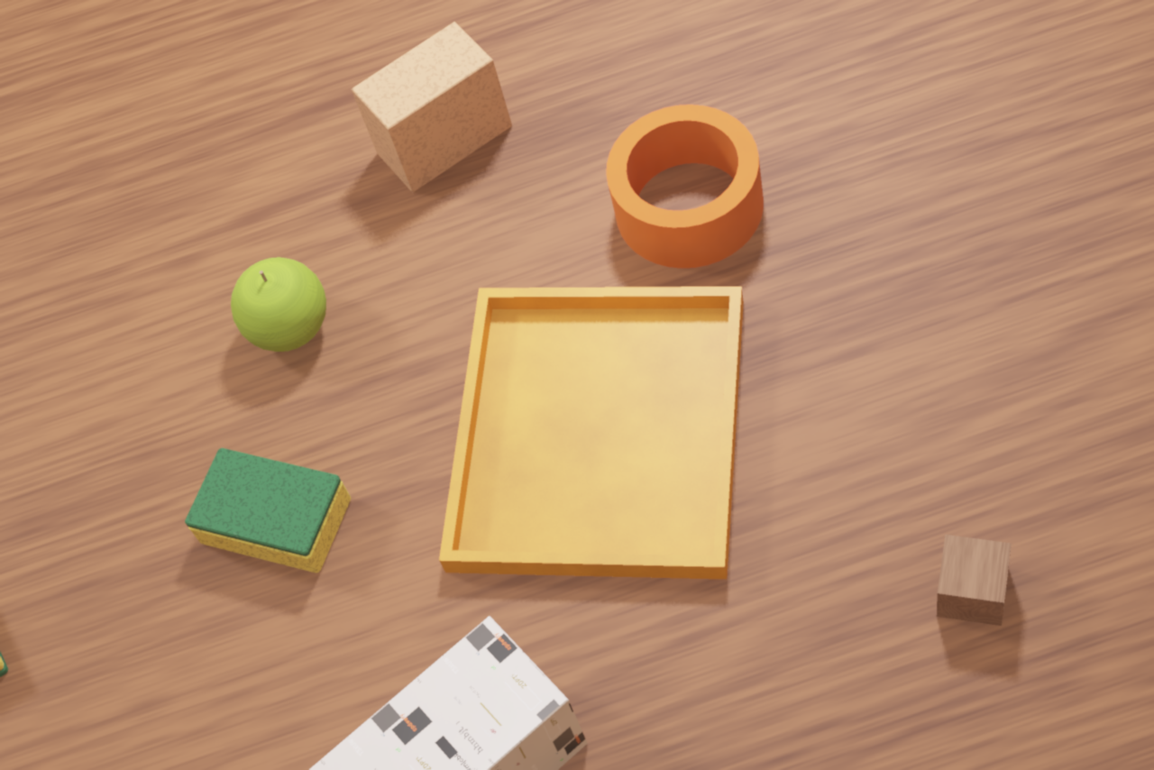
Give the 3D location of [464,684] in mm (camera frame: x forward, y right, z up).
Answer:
(1026, -64, -170)

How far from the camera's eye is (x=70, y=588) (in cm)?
118.3

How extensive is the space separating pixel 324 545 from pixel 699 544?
9.42 inches

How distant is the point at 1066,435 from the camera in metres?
1.128

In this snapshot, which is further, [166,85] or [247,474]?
[166,85]

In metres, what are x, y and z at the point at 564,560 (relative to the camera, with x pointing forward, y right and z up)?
(1.117, -0.008, -0.108)

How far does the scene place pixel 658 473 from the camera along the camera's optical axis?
3.790 ft

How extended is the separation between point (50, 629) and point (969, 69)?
28.98 inches

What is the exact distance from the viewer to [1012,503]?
1110mm

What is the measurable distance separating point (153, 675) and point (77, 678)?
0.167ft

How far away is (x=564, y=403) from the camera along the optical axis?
119.3cm

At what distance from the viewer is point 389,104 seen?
49.41 inches

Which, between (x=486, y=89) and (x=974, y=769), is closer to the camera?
(x=974, y=769)

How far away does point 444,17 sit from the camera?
4.558 ft

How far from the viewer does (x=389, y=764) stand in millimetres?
1009

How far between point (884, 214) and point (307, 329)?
39.9 cm

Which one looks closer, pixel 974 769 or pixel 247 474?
pixel 974 769
